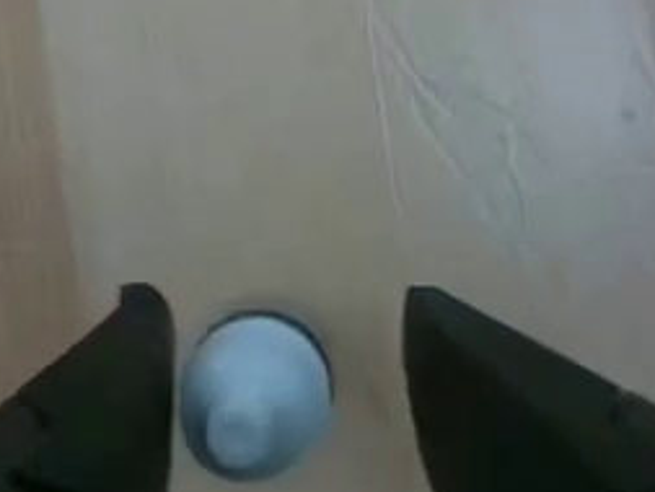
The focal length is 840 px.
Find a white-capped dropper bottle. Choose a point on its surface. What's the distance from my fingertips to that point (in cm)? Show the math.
Where the fingertips would meet: at (290, 315), depth ≈ 10.9 cm
White-capped dropper bottle: at (257, 400), depth ≈ 8.5 cm
Ahead = object depth - fingertip depth = 8.5 - 10.9 = -2.4 cm
Right of the fingertips ≈ -0.6 cm
Down from the fingertips ≈ 0.5 cm
Total distance = sqrt(ahead^2 + right^2 + down^2) = sqrt((-2.4)^2 + (-0.6)^2 + 0.5^2) = 2.5 cm
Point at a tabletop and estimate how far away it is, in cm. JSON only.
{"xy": [544, 14], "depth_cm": 12.7}
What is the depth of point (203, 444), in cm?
8.7
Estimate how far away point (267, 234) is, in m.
0.13
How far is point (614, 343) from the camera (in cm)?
12.2
